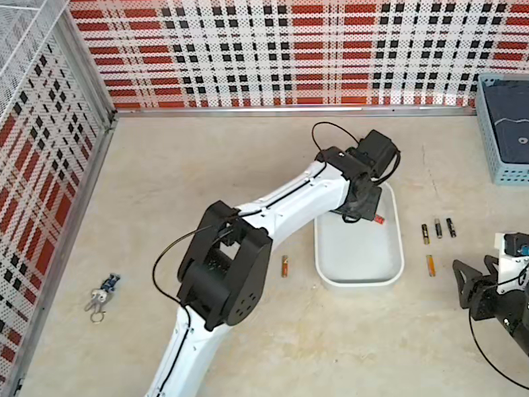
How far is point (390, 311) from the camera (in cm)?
91.3
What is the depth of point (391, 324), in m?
0.90
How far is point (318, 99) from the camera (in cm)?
128.0
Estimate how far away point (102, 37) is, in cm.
111.4
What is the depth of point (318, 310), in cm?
91.4
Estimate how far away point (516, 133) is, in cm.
107.9
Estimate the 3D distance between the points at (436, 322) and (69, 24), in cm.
96.9
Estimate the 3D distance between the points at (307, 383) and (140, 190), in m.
0.55
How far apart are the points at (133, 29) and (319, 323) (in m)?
0.74
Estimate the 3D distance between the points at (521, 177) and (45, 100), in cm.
101.4
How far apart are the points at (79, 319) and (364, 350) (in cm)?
52.0
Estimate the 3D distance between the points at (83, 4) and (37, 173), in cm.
36.6
